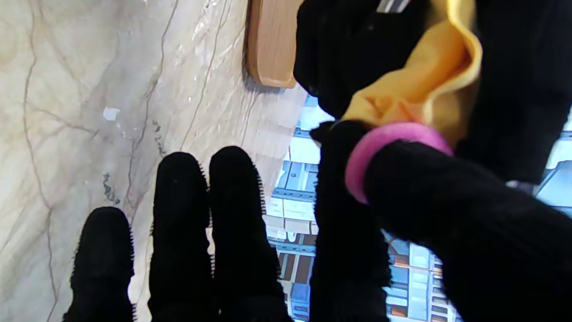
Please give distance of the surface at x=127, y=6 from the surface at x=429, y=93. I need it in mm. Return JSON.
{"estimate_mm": 163}
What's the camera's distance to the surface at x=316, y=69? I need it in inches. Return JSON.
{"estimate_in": 5.7}
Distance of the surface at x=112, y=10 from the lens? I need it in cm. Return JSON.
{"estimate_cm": 17.2}
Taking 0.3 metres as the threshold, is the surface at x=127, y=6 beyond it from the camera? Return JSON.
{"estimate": false}
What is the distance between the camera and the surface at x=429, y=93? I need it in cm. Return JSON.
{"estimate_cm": 10.1}
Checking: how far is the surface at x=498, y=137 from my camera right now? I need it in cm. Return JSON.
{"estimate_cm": 10.5}
